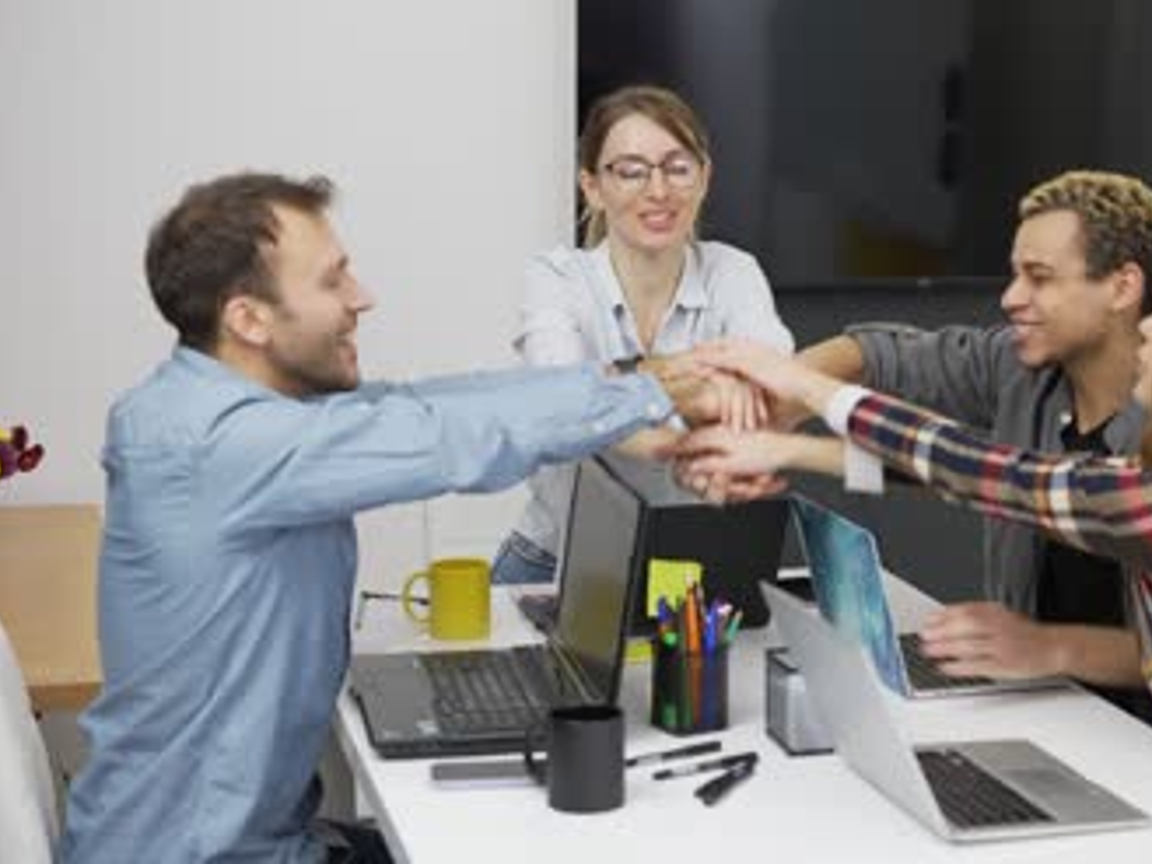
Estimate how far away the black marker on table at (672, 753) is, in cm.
201.0
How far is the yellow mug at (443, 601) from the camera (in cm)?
248.4
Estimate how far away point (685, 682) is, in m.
2.104
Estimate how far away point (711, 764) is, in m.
1.976
